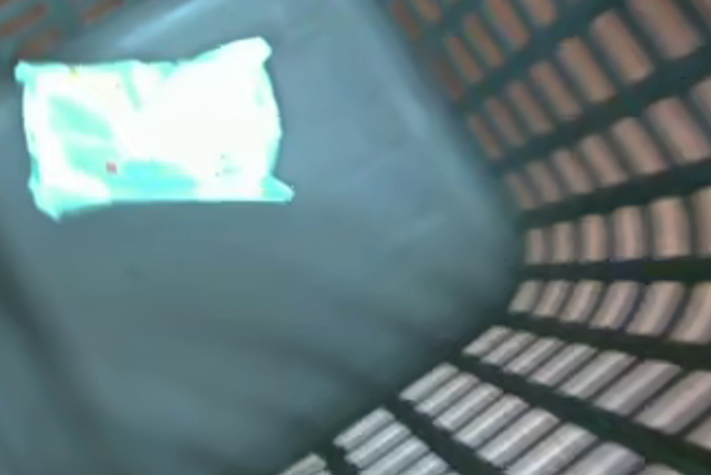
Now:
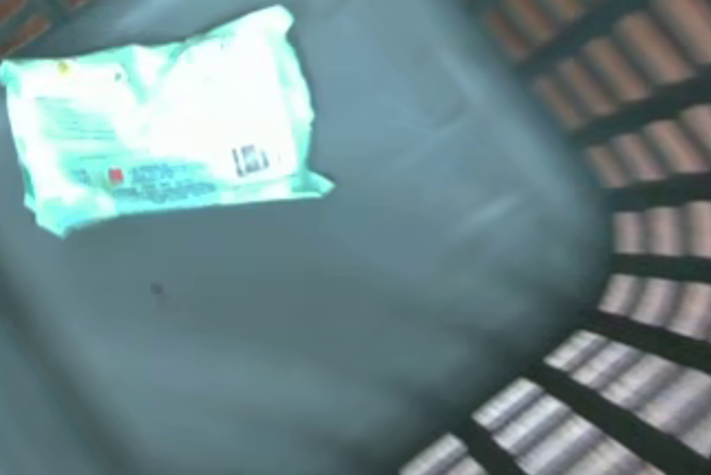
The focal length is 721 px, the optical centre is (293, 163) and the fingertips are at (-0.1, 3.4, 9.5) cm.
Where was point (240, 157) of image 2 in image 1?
[218, 162]
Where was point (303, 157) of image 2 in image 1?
[271, 167]
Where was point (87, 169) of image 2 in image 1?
[87, 160]
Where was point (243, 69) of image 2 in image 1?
[225, 87]
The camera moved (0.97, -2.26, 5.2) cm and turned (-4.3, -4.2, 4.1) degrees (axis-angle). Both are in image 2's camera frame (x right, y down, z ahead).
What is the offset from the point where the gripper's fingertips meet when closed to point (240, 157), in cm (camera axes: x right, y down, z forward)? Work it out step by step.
Same point in image 1: (218, 162)
Lens distortion: small
With the camera's turn undone = (218, 162) rotated by (4.3, 4.2, -4.1) degrees = (269, 111)
Shift in y = 111 - 157 = -46 px
Pixels from centre = 111 - 163 = -52 px
Depth = (focal length * move down - pixels from centre * move ahead) / shift = (721 * (-2.26) - (-52) * 5.2) / (-46) = (-1629.46 - (-270.4)) / (-46) = -1359.06 / (-46) = 29.5 cm
Right of the camera = (x - centre x) * depth / focal length = (240 - 293) * 29.5 / 721 = -2.2 cm
Down from the camera = (y - centre y) * depth / focal length = (157 - 163) * 29.5 / 721 = -0.2 cm
From the fingertips = (right, down, depth) - fingertips = (-2.2, -0.2, 29.5) - (-0.1, 3.4, 9.5) = (-2.1, -3.6, 20.0) cm
Is that point where the fingertips would close? no
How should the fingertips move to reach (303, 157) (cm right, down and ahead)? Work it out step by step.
Same point in image 1: (271, 167)
Lens distortion: small
With the camera's turn undone = (271, 167) rotated by (4.3, 4.2, -4.1) degrees = (322, 112)
Shift in y = 112 - 157 = -45 px
Pixels from centre = 112 - 163 = -51 px
Depth = (focal length * move down - pixels from centre * move ahead) / shift = (721 * (-2.26) - (-51) * 5.2) / (-45) = (-1629.46 - (-265.2)) / (-45) = -1364.26 / (-45) = 30.3 cm
Right of the camera = (x - centre x) * depth / focal length = (303 - 293) * 30.3 / 721 = 0.4 cm
Down from the camera = (y - centre y) * depth / focal length = (157 - 163) * 30.3 / 721 = -0.3 cm
From the fingertips = (right, down, depth) - fingertips = (0.4, -0.3, 30.3) - (-0.1, 3.4, 9.5) = (0.5, -3.7, 20.8) cm
Is that point where the fingertips would close? no
